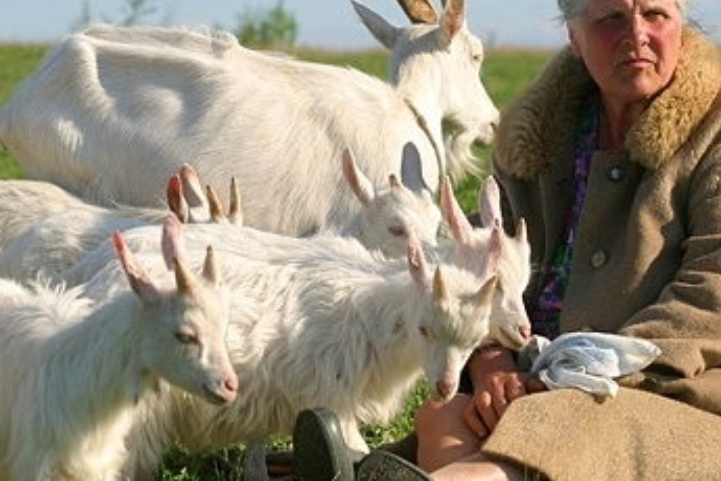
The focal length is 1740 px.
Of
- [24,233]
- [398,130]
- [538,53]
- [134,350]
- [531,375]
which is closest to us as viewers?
[134,350]

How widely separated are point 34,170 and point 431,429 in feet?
10.3

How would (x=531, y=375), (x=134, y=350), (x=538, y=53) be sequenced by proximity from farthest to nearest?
(x=538, y=53)
(x=531, y=375)
(x=134, y=350)

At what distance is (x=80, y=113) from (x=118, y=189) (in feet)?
1.25

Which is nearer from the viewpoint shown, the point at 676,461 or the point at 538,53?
the point at 676,461

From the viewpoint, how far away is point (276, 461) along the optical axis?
572 centimetres

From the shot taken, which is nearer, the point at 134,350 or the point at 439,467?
the point at 134,350

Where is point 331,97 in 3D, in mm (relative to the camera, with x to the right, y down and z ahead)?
(-128, -625, 7579)

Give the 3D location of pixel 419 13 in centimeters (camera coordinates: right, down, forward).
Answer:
(30, -115, 880)

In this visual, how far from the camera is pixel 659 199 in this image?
16.6 ft

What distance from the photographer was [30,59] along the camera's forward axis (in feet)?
98.1

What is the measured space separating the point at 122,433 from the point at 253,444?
1.06 m

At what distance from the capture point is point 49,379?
411 centimetres

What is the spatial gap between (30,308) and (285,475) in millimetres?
1493

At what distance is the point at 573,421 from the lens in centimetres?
461

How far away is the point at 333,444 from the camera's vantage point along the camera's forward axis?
431cm

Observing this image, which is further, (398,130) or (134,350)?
(398,130)

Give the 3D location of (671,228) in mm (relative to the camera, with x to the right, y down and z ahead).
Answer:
(910, -34, 5082)

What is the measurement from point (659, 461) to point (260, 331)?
117 centimetres

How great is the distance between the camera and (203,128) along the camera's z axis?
23.8 ft

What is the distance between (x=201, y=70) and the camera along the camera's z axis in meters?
7.49

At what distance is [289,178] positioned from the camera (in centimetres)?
720

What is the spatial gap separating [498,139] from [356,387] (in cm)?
108
